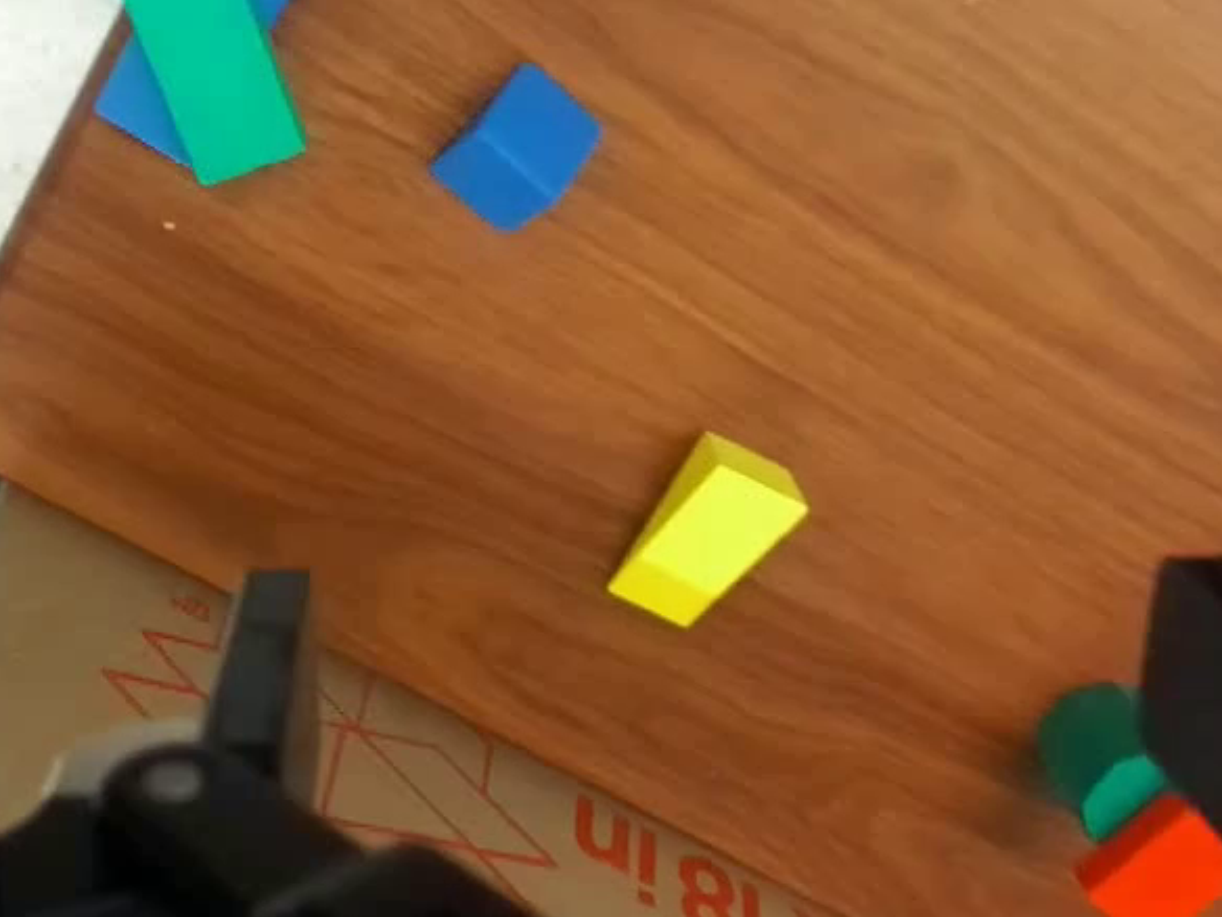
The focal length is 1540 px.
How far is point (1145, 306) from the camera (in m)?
0.438
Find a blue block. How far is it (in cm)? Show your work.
Position in the image: (509, 168)
Edge pixels: (471, 209), (569, 97)
Size in the image = √((569 - 471)² + (209 - 97)²) = 149 px
Physical size ≈ 4.0 cm
Depth = focal length × physical size / size in the image = 1540 × 4.0 / 149 = 41.3 cm
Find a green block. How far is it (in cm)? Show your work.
Position in the image: (201, 42)
Edge pixels: (153, 73), (261, 27)
Size in the image = √((261 - 153)² + (73 - 27)²) = 117 px
Physical size ≈ 2.8 cm
Depth = focal length × physical size / size in the image = 1540 × 2.8 / 117 = 36.9 cm
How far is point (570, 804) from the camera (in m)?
0.502
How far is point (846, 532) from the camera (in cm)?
46.6
